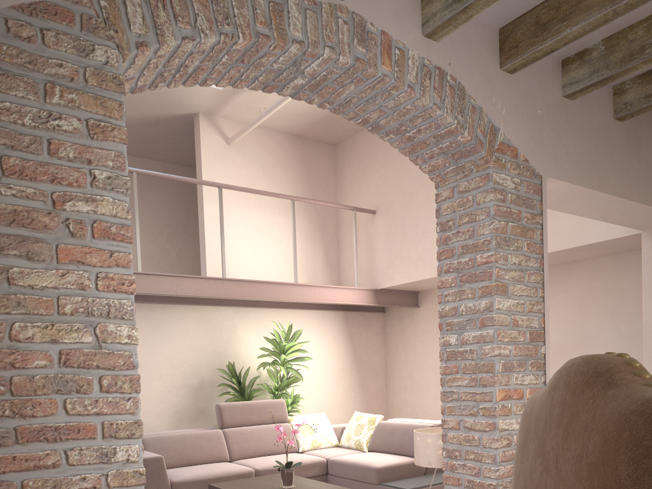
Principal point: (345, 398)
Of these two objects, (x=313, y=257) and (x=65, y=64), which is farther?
(x=313, y=257)

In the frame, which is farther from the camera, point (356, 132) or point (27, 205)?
point (356, 132)

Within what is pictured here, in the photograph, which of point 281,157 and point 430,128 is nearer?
point 430,128

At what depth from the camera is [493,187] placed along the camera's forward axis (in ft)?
9.48

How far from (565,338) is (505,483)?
11.3ft

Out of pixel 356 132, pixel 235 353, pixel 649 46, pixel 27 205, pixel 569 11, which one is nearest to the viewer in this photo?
pixel 27 205

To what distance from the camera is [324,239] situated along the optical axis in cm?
770

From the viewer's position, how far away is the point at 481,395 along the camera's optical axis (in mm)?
3004

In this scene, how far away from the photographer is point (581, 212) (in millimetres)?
3910

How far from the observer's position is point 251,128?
6409 mm

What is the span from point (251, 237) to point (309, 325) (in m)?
1.29

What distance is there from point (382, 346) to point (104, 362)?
6.56 meters

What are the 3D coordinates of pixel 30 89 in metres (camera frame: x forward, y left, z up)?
(1.67, 0.91, 0.89)

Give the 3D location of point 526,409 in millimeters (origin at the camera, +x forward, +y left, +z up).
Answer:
(998, -313, -18)

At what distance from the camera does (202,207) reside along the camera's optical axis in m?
6.73

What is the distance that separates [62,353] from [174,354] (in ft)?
15.8

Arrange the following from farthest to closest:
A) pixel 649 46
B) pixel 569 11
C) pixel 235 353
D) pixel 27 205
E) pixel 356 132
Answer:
pixel 356 132 → pixel 235 353 → pixel 649 46 → pixel 569 11 → pixel 27 205

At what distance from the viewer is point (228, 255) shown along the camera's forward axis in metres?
6.89

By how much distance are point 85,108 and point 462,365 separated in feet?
6.80

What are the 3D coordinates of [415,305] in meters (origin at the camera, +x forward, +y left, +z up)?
(7.60, -0.92, 1.23)

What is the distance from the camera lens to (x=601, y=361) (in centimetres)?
76

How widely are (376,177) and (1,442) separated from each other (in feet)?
20.8

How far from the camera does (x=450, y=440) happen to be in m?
3.20
